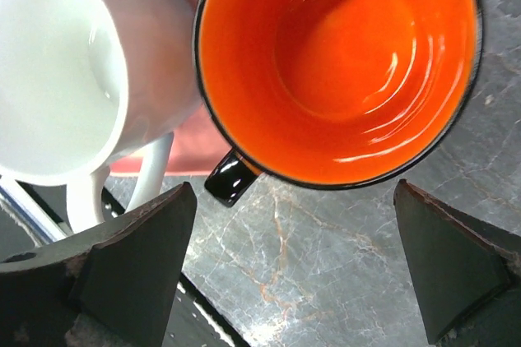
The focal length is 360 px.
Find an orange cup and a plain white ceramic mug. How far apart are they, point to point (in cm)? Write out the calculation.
Orange cup: at (337, 34), depth: about 17.7 cm
Plain white ceramic mug: at (75, 90), depth: about 19.2 cm
Gap across the image: about 14.3 cm
Depth gap = 19.2 - 17.7 = 1.5 cm
Distance = sqrt(gap across the image^2 + depth gap^2) = sqrt(14.3^2 + 1.5^2) = 14.4 cm
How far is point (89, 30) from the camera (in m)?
0.20
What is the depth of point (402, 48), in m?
0.17
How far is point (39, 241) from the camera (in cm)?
26.2
